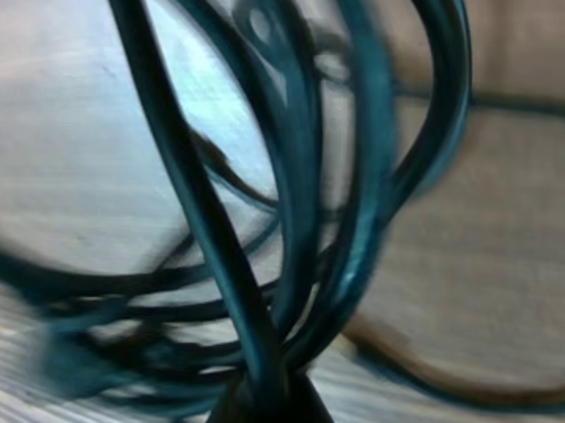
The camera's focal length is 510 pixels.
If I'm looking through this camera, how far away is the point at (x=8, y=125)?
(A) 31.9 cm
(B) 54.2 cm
A
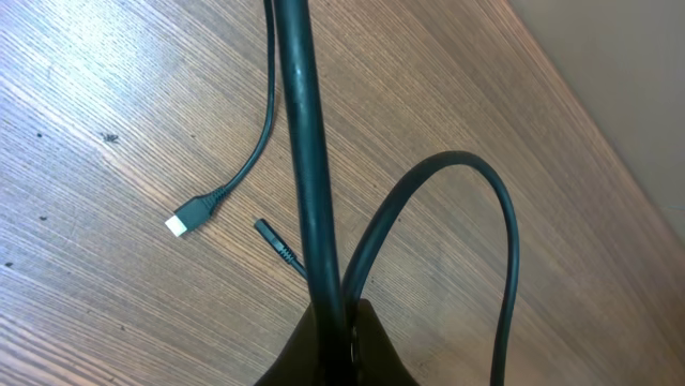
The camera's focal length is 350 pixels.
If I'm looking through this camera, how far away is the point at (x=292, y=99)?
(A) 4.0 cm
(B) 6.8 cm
B
